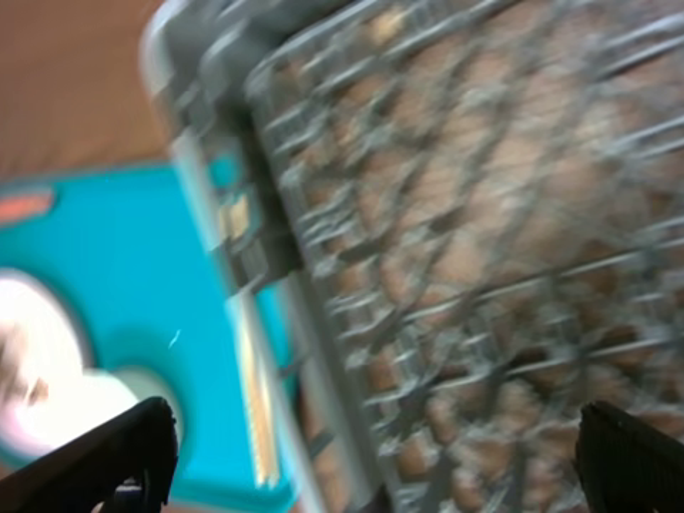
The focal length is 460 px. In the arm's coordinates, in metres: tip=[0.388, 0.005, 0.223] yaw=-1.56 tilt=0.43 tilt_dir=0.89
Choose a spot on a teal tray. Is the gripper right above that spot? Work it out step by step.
Teal tray: pixel (111, 250)
Where the gripper would land: (489, 256)
Gap right in the image ≈ -0.344 m
Gap up in the image ≈ -0.016 m
Image right, in the arm's axes = (cos(yaw), sin(yaw)) = (cos(-1.56), sin(-1.56)) = (0.011, -1.000)
Image up, in the arm's axes = (-sin(yaw), cos(yaw)) = (1.000, 0.011)
Move = gap right × image right + gap up × image up = -0.344 × (0.011, -1.000) + (-0.016) × (1.000, 0.011) = (-0.020, 0.344) m
New position = tip + move = (0.388, 0.005) + (-0.020, 0.344) = (0.368, 0.349) m
Distance to move = √((-0.020)² + 0.344²) = 0.345 m
Lined up (within 0.02 m)? 0.345 ≥ 0.02, so no
